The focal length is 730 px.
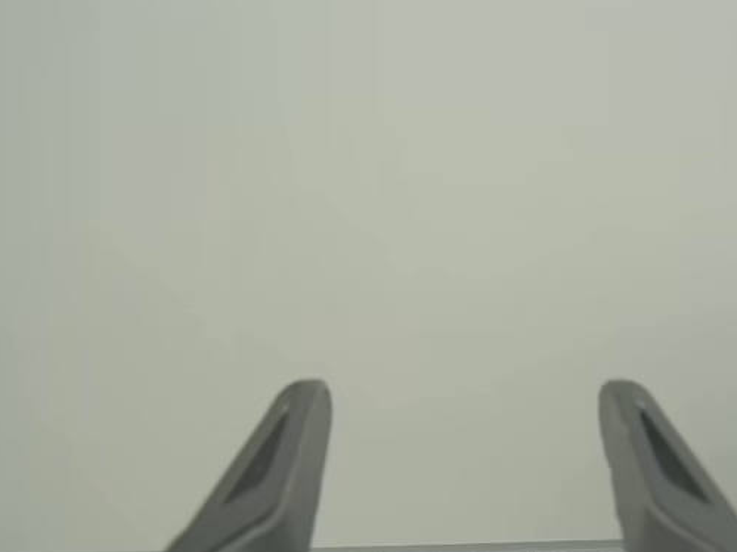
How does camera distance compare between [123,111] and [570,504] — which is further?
[570,504]

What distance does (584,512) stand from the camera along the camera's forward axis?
0.761 meters

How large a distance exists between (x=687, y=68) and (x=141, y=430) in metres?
0.595

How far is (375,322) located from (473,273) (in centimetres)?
10.1

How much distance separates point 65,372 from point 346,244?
0.279m

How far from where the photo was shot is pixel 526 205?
64.2 centimetres

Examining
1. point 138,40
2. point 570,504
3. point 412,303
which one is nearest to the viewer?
point 138,40

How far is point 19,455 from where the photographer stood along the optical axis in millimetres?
718

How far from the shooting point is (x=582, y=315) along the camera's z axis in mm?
679

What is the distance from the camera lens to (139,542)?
755 mm

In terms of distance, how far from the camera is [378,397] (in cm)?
70.5

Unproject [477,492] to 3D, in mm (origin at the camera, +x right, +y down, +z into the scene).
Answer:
(117, 231, 747)

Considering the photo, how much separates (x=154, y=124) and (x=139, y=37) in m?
0.064

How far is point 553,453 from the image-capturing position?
733 millimetres

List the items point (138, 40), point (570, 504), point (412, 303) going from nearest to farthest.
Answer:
point (138, 40)
point (412, 303)
point (570, 504)

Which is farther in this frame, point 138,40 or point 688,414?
point 688,414

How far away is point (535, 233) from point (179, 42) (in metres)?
0.328

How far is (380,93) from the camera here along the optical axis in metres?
0.611

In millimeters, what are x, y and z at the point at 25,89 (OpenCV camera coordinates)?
(-256, -140, 610)

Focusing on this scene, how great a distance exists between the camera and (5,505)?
0.737 meters

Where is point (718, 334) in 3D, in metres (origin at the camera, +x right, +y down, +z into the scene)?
(0.356, 0.057, 0.689)

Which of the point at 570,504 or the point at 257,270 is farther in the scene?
the point at 570,504

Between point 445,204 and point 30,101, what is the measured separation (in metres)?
0.333
